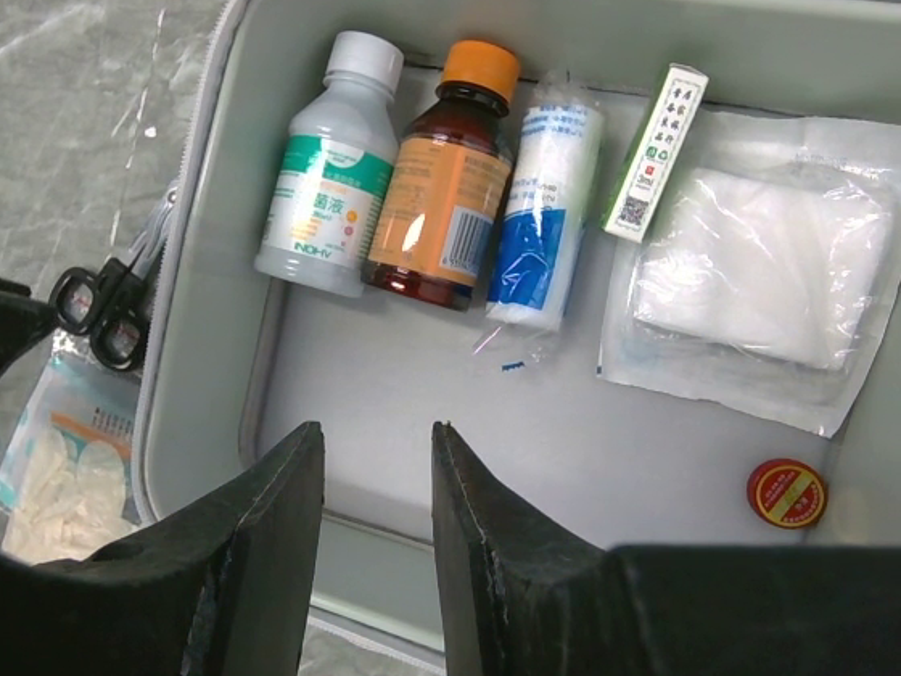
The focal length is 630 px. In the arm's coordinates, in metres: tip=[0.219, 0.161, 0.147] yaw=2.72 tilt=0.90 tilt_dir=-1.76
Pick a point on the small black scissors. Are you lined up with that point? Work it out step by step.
Small black scissors: at (98, 306)
Where the gripper would land if it went straight down: (470, 399)
Error right in the picture ≈ -0.188 m
Error up in the picture ≈ 0.044 m
Picture right, in the arm's axes = (cos(yaw), sin(yaw)) = (cos(2.72), sin(2.72)) = (-0.912, 0.409)
Picture up, in the arm's axes = (-sin(yaw), cos(yaw)) = (-0.409, -0.912)
Move = error right × picture right + error up × picture up = -0.188 × (-0.912, 0.409) + 0.044 × (-0.409, -0.912) = (0.153, -0.117) m
New position = tip + move = (0.219, 0.161) + (0.153, -0.117) = (0.372, 0.044) m
Length of the move = √(0.153² + (-0.117)²) = 0.193 m
Lined up (within 0.02 m)? 0.193 ≥ 0.02, so no
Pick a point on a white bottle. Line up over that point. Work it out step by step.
White bottle: at (341, 148)
Where the gripper would land if it went straight down: (470, 399)
Error right in the picture ≈ -0.041 m
Error up in the picture ≈ 0.097 m
Picture right, in the arm's axes = (cos(yaw), sin(yaw)) = (cos(2.72), sin(2.72)) = (-0.912, 0.409)
Picture up, in the arm's axes = (-sin(yaw), cos(yaw)) = (-0.409, -0.912)
Move = error right × picture right + error up × picture up = -0.041 × (-0.912, 0.409) + 0.097 × (-0.409, -0.912) = (-0.002, -0.105) m
New position = tip + move = (0.219, 0.161) + (-0.002, -0.105) = (0.217, 0.056) m
Length of the move = √((-0.002)² + (-0.105)²) = 0.105 m
Lined up before moving (within 0.02 m)? 0.105 ≥ 0.02, so no
